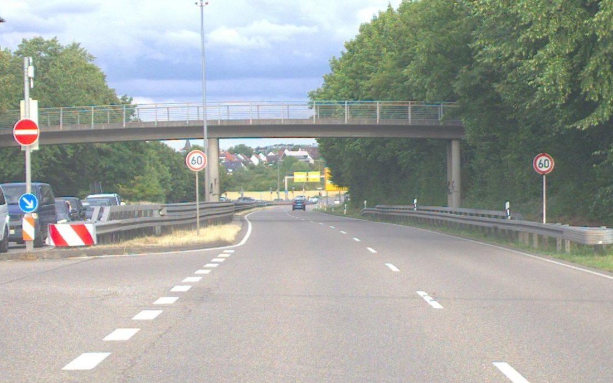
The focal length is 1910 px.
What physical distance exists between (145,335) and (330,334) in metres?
1.94

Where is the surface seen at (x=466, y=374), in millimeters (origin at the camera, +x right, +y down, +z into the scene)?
(1324, 1508, 15799)

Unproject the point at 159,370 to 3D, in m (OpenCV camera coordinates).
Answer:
(-1.24, 1.50, 16.09)

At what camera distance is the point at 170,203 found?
2552 inches

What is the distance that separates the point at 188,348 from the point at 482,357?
295cm

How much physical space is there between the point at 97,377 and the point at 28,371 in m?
0.89

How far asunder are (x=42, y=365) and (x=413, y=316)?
7.20 m

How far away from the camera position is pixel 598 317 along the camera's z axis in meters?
22.8

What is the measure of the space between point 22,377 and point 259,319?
7.08 m

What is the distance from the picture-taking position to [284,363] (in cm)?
1662

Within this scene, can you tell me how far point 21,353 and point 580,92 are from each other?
31879mm

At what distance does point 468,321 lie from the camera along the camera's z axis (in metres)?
22.2

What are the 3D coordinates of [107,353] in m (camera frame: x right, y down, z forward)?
(-1.83, 1.48, 17.63)

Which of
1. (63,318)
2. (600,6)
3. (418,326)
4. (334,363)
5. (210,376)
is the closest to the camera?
(210,376)

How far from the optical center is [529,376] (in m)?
15.8

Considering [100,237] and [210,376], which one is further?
[100,237]

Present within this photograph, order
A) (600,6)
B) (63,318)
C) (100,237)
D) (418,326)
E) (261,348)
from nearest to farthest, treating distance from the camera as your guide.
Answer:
1. (261,348)
2. (418,326)
3. (63,318)
4. (100,237)
5. (600,6)

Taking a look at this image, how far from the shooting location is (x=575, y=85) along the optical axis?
47055mm

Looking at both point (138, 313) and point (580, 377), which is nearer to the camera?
point (580, 377)

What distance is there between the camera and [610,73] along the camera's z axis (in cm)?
4765

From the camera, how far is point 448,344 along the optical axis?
18836 millimetres

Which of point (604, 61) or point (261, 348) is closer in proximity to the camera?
point (261, 348)

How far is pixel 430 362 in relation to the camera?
16985 millimetres
